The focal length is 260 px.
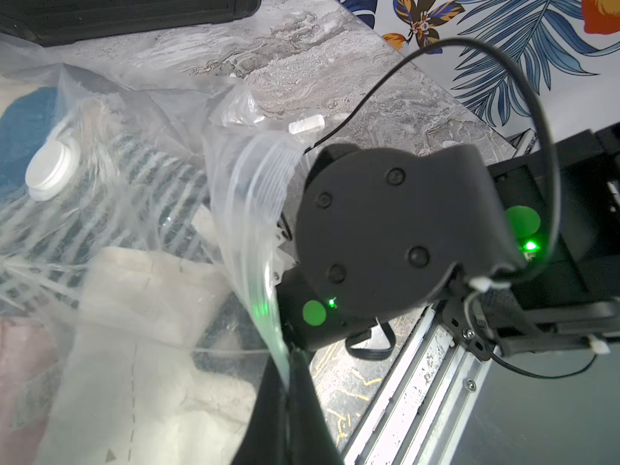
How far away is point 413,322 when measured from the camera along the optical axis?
12.76 inches

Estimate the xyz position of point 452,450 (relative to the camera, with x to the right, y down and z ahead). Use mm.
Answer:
(146, 210, 289)

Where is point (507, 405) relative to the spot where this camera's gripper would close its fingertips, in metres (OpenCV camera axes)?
(0.228, 0.136, 0.223)

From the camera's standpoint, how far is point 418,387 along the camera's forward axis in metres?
0.302

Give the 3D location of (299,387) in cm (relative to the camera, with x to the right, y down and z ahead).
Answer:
(-0.3, 4.1, 7.6)

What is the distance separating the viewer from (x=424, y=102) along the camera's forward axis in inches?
17.95

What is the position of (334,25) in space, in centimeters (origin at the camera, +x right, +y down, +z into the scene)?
(4.4, -35.5, 46.7)

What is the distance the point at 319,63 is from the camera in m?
0.426

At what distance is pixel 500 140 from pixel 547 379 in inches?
13.45

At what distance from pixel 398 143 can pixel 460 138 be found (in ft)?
0.393

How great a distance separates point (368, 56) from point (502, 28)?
0.213m

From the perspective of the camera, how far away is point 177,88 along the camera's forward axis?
33.4 cm

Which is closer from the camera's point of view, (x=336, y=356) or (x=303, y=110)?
(x=336, y=356)

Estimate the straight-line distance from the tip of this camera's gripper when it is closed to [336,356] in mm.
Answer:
211

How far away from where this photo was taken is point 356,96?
0.422 metres

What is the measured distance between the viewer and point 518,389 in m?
0.330

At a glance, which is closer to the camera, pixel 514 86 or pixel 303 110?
pixel 303 110

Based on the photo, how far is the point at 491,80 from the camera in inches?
19.42

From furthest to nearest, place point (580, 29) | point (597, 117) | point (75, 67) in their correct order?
1. point (597, 117)
2. point (580, 29)
3. point (75, 67)

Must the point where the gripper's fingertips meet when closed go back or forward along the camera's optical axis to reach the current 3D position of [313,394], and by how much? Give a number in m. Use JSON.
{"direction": "back", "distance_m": 0.022}

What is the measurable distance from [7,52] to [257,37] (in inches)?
13.07

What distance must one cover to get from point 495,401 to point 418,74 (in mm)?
474

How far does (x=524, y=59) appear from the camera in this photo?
44.8cm

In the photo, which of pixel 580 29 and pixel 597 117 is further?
pixel 597 117

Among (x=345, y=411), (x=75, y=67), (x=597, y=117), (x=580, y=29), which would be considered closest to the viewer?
(x=345, y=411)

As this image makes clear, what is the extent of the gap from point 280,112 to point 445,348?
357 millimetres

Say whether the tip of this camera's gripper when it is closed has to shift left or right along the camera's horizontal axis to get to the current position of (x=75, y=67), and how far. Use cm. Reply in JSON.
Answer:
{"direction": "left", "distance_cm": 29.4}
